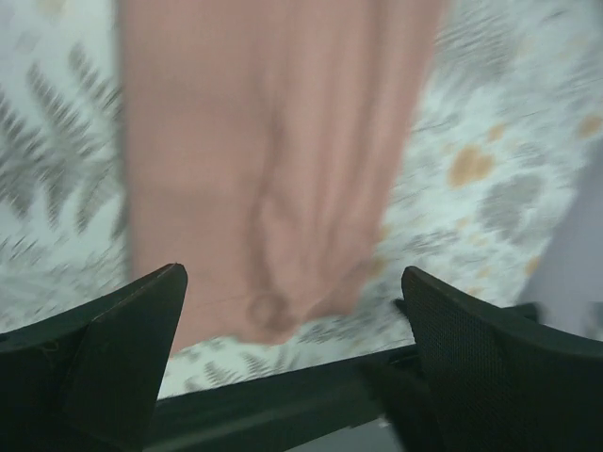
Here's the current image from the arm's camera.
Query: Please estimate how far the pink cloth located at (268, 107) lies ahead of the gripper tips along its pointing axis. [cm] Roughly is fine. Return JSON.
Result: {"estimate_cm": 12}
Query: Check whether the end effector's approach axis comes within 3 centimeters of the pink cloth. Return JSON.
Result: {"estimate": true}
